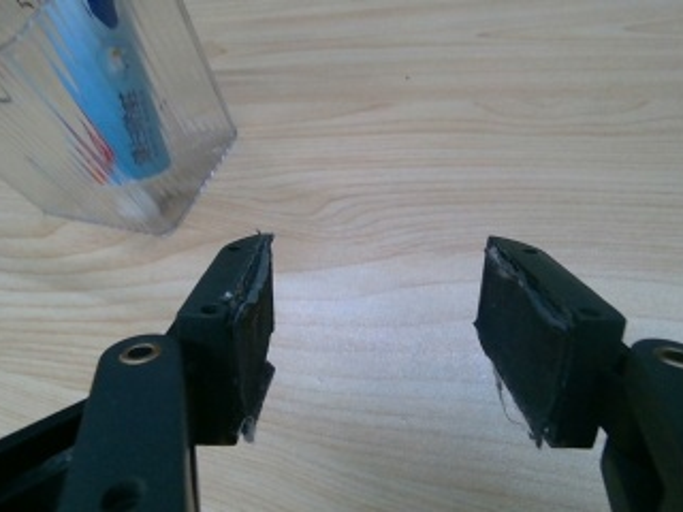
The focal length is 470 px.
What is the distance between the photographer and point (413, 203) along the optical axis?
20.8 centimetres

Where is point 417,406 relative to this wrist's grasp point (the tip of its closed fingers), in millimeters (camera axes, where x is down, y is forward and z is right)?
(45, 45, 18)

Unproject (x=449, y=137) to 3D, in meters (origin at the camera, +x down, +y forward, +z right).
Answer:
(-0.058, 0.227, 0.053)

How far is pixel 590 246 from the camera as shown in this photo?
0.580ft

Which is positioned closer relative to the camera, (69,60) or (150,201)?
(69,60)

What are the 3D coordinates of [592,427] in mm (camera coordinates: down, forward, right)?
(28, 75, 40)

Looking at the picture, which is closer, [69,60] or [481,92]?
[69,60]

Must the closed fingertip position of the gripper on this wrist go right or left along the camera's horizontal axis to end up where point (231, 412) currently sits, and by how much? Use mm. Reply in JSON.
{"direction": "left", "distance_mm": 26}

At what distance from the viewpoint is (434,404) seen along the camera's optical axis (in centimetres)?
15.7

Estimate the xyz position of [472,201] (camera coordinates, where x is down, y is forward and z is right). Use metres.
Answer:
(-0.024, 0.202, 0.057)

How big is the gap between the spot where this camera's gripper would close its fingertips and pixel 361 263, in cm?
8.4

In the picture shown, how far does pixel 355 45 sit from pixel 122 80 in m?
0.157

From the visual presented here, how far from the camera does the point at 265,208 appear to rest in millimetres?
228

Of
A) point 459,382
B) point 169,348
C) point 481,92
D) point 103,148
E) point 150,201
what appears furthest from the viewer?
point 481,92

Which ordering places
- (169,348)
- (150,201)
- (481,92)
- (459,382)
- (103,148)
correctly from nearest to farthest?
(169,348) → (459,382) → (103,148) → (150,201) → (481,92)

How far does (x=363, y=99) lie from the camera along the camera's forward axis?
0.260 meters

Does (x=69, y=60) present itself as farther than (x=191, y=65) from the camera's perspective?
No

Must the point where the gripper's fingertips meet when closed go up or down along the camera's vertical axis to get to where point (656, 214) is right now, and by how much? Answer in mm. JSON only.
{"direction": "up", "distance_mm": 23}

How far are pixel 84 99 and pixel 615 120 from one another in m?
0.224

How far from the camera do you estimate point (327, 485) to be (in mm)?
149

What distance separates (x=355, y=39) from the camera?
0.297m

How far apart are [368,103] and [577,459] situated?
7.68 inches

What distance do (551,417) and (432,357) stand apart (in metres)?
0.092

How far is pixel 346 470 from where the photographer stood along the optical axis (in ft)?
0.494

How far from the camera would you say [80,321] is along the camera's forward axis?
0.213 m

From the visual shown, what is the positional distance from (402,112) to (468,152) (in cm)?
4.8

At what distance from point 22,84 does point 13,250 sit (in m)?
0.131
